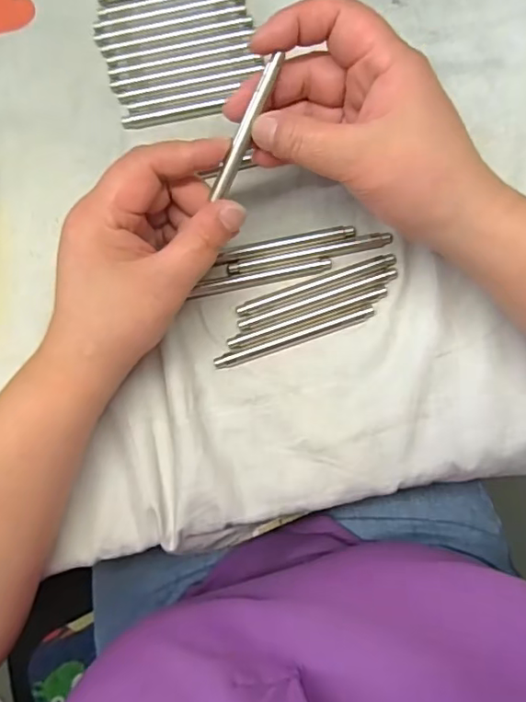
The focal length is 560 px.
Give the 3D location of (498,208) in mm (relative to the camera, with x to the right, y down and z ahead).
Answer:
(103, -63, 240)

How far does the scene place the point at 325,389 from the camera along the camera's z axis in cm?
31.4

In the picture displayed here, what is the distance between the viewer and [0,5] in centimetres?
34.6

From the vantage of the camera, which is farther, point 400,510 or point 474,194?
point 400,510

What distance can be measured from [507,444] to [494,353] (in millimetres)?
50

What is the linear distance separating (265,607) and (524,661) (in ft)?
0.40

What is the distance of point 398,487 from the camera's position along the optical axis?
0.31 meters

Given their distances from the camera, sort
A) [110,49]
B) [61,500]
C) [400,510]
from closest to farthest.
[61,500], [110,49], [400,510]

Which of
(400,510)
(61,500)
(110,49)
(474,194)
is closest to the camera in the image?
(474,194)

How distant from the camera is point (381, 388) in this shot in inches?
12.20

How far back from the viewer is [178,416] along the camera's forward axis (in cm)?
30.8

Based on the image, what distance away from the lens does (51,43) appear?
1.111 feet

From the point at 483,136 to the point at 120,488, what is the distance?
0.944 ft

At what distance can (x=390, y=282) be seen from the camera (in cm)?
31.6

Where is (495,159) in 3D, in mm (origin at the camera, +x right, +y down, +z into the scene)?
(135, -111, 317)

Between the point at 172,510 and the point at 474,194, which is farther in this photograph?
the point at 172,510

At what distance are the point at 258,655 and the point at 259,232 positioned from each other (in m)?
0.21

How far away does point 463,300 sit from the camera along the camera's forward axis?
0.32m

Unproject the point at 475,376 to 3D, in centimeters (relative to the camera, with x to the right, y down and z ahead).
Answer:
(11.8, 1.4, 31.0)

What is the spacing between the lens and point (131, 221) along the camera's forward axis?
253mm

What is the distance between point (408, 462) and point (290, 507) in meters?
0.07

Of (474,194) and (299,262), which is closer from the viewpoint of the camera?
(474,194)

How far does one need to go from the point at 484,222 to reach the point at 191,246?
0.13 m
